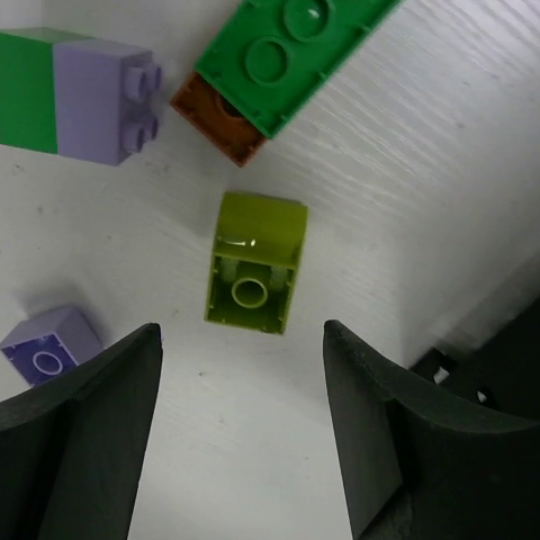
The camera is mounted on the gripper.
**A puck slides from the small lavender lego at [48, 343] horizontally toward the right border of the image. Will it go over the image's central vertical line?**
yes

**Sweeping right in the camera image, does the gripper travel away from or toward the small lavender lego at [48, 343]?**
away from

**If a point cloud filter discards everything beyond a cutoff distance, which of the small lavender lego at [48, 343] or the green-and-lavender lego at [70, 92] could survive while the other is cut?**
the green-and-lavender lego

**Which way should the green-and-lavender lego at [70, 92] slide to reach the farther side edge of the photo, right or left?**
right

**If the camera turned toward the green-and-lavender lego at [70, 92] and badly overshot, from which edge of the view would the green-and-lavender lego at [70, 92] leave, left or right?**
right

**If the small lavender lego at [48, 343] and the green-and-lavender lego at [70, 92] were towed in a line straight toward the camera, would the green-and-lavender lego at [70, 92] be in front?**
yes

